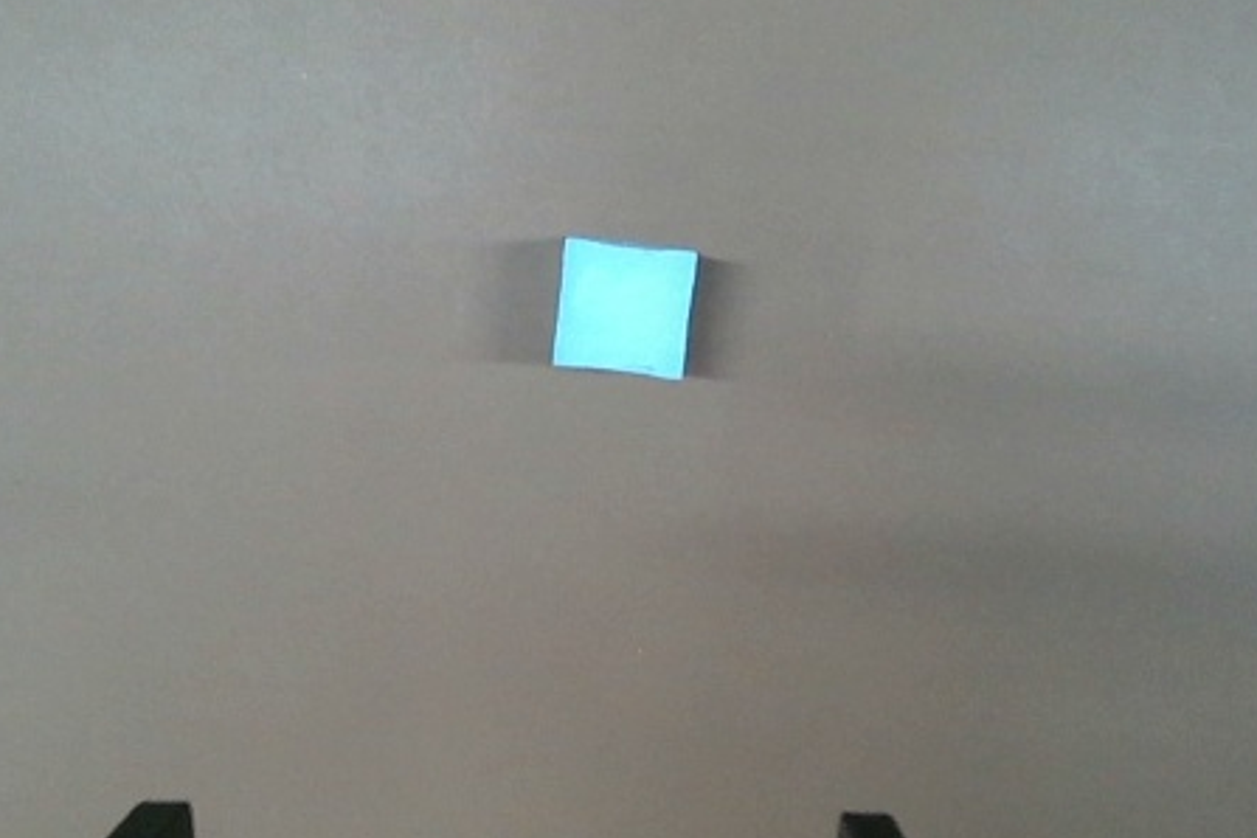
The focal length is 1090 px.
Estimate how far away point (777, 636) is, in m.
0.593
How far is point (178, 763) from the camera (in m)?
0.620
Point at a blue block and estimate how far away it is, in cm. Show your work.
Pixel: (622, 296)
Endpoints: (560, 301), (689, 316)
Apparent span = sqrt((689 - 560)**2 + (316 - 301)**2) = 130 px
Actual span ~ 6.0 cm
Depth = focal length * actual span / apparent span = 1090 * 6.0 / 130 = 50.3 cm
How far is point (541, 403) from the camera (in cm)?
57.5
